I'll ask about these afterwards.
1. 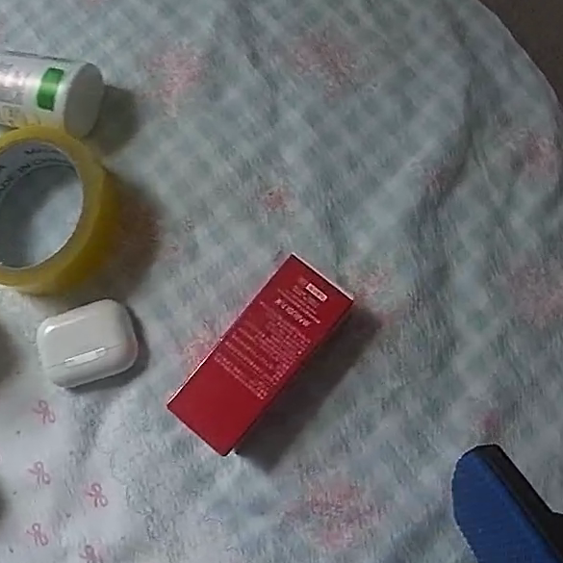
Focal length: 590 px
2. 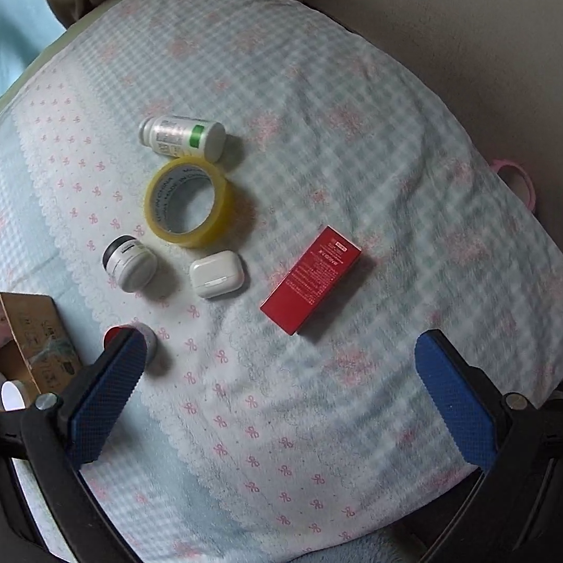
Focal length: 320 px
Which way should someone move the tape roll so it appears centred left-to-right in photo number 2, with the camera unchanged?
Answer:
Right.
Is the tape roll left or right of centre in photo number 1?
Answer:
Left.
